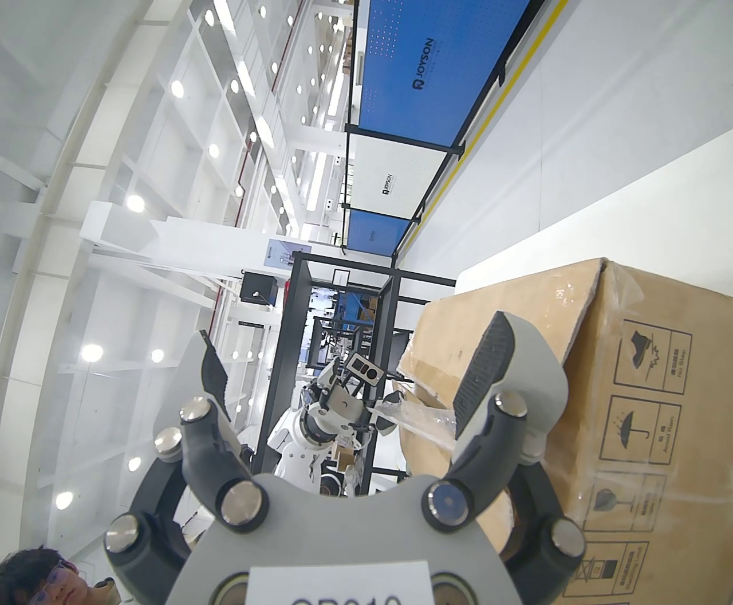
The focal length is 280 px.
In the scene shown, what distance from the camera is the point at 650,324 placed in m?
0.132

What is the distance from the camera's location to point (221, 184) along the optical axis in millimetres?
4777

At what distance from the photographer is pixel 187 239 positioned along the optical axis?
3.348m

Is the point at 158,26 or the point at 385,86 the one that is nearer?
the point at 385,86

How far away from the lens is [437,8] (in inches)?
58.04

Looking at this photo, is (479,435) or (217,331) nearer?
(479,435)

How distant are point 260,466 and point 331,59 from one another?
711.0 centimetres

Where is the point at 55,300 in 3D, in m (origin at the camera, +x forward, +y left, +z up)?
(2.624, 3.070, 0.025)

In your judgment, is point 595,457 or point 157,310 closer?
point 595,457

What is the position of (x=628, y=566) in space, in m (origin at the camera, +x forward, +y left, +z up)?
(0.129, -0.145, -0.141)

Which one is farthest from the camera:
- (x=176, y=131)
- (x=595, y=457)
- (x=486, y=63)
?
(x=176, y=131)

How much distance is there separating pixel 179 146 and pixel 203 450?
203.10 inches

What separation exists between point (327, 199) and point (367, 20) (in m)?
3.972

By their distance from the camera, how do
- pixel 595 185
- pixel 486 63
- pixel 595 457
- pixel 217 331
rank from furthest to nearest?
pixel 217 331 > pixel 486 63 > pixel 595 185 > pixel 595 457

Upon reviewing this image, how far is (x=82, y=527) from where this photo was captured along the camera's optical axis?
10.075 ft

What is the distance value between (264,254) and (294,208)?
262.8 cm

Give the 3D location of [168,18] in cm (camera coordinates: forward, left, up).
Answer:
(302.8, 234.9, 352.5)

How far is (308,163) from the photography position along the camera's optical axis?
556.7cm

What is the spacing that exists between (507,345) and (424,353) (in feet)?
0.984

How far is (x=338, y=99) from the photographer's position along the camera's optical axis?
5348mm

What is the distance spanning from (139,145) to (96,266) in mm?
1579

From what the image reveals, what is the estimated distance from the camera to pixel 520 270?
0.462 meters

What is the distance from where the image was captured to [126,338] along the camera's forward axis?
3.543m
